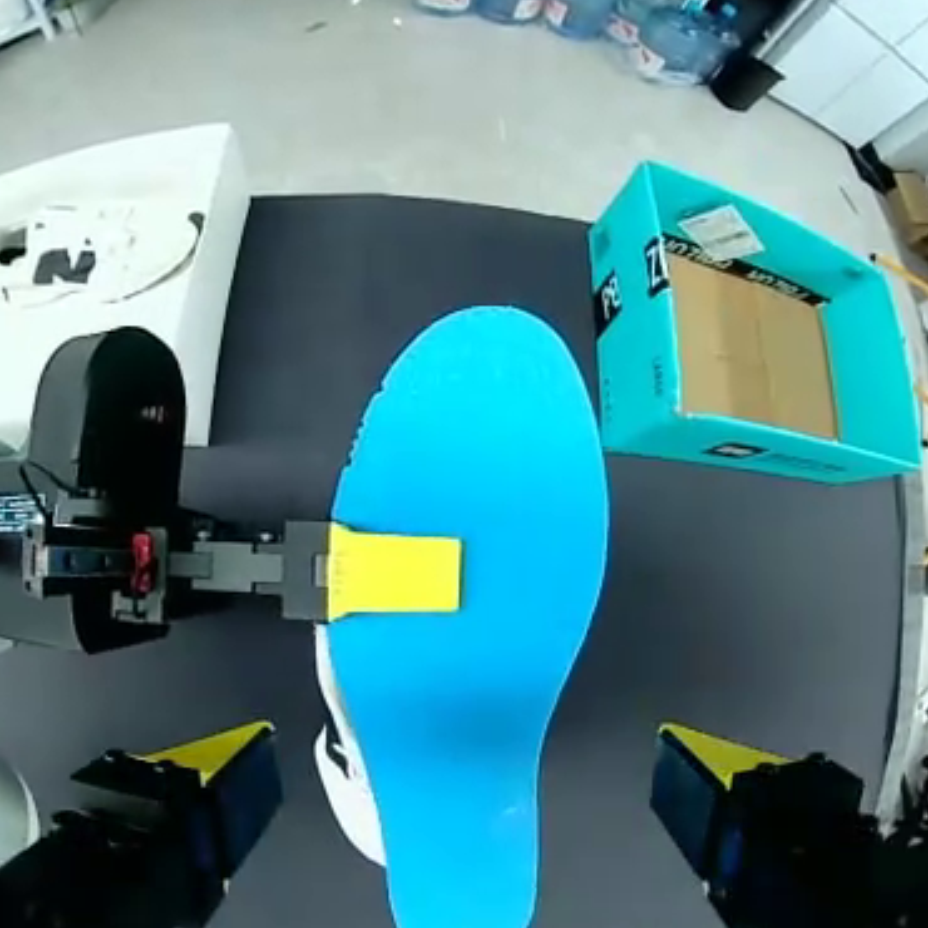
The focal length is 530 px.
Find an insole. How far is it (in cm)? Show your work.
Position in the image: (470, 653)
Endpoints: (327, 624), (582, 645)
Size in pixels = √((582 - 327)² + (645 - 624)²) = 256 px
True size ≈ 8.0 cm
Depth = focal length × true size / size in pixels = 530 × 8.0 / 256 = 16.6 cm
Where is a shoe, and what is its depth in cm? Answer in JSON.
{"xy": [344, 803], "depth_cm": 43.7}
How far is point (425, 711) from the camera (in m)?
0.16
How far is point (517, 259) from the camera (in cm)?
54.0
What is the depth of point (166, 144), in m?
0.34
